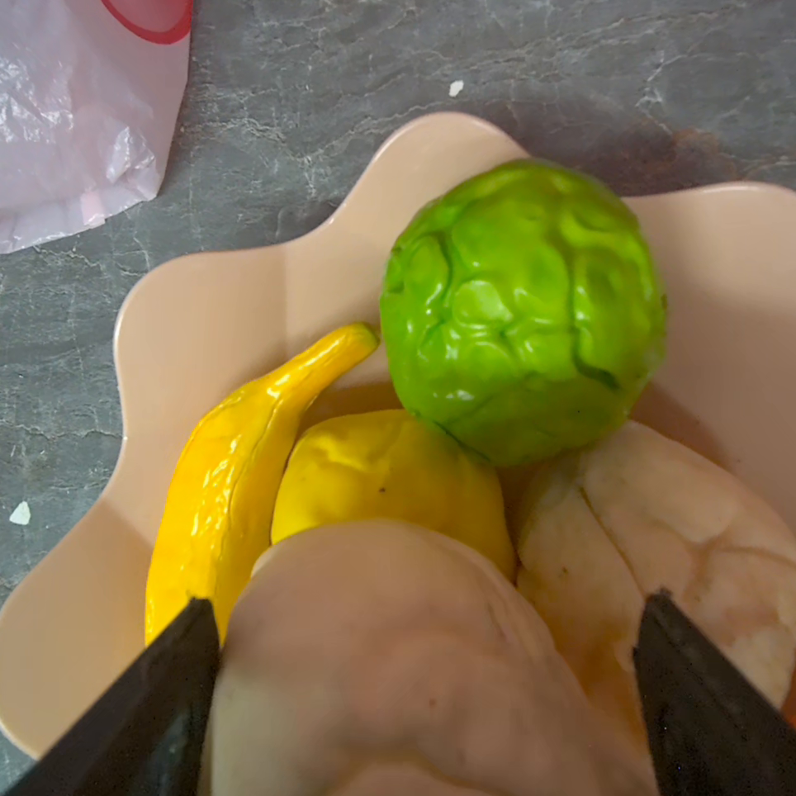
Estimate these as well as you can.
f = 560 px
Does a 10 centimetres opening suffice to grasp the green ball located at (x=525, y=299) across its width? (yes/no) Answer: Yes.
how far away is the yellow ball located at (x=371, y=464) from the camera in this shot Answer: In this image, the depth of the yellow ball located at (x=371, y=464) is roughly 14.5 centimetres.
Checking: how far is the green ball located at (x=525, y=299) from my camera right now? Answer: In camera coordinates, the green ball located at (x=525, y=299) has a depth of 11.0 centimetres.
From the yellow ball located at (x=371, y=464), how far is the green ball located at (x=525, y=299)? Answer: From the yellow ball located at (x=371, y=464) to the green ball located at (x=525, y=299) it is 6.2 centimetres.
